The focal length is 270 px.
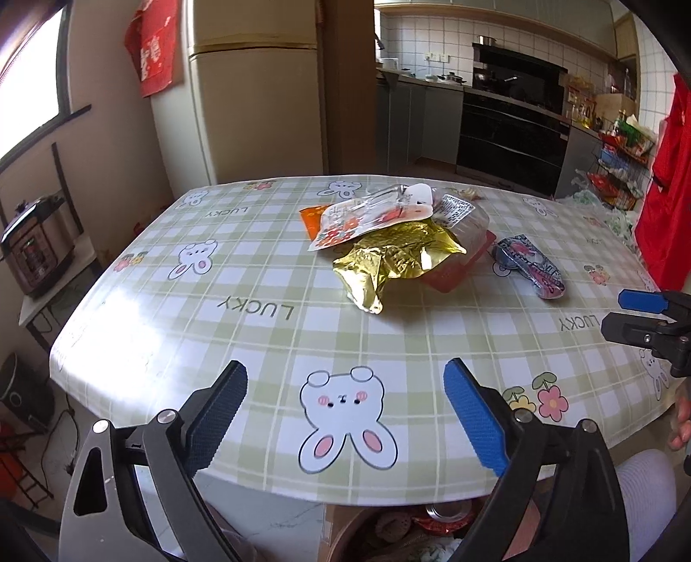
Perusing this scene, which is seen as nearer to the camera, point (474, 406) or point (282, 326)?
point (474, 406)

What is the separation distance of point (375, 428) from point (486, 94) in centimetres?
228.6

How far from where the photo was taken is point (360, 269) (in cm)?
28.1

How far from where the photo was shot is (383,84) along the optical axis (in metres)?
1.134

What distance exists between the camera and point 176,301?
0.973 ft

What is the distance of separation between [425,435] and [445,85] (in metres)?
2.320

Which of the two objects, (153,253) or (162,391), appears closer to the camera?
(162,391)

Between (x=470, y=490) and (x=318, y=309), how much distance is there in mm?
230

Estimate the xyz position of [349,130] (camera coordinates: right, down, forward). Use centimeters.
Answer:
(2.2, -64.1, 95.8)

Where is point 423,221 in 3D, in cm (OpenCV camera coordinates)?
(8.6, -7.2, 27.3)

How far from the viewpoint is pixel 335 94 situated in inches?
32.03

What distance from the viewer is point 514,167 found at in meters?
1.688

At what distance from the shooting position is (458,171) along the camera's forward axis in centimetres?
199.2

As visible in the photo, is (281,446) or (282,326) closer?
(281,446)

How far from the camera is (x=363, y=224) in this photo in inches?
12.40

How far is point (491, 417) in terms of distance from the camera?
68 millimetres

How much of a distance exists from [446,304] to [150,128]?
4.328 feet

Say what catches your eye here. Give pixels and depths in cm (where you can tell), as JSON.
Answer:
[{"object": "red cloth", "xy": [670, 194]}, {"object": "fridge", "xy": [259, 86], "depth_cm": 57.8}, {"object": "crumpled gold foil bag", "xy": [391, 260], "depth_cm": 25.7}, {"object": "pressure cooker", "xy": [32, 245]}, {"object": "green checked table", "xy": [259, 311], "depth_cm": 28.2}]
